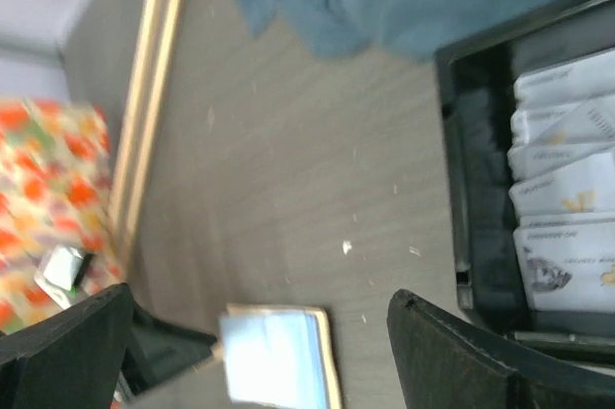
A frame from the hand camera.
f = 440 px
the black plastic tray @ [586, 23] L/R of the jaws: Right
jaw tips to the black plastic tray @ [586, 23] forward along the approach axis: 0.120 metres
